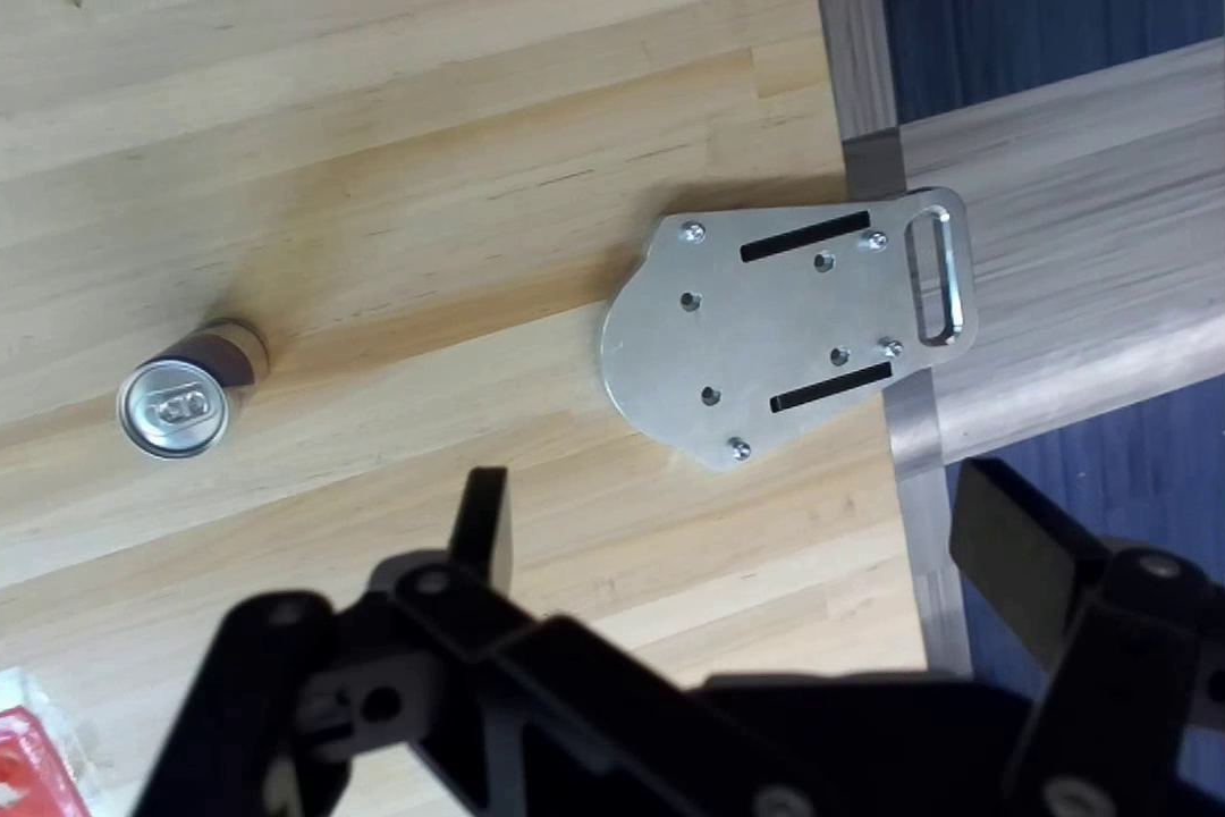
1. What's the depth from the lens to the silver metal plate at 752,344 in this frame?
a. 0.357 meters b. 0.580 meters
b
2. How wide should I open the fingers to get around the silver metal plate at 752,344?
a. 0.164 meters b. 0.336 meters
a
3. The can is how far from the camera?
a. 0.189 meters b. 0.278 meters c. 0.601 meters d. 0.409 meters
d
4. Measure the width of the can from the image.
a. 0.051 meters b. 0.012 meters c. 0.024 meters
a
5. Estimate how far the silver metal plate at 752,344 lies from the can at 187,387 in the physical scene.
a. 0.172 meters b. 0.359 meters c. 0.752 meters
b
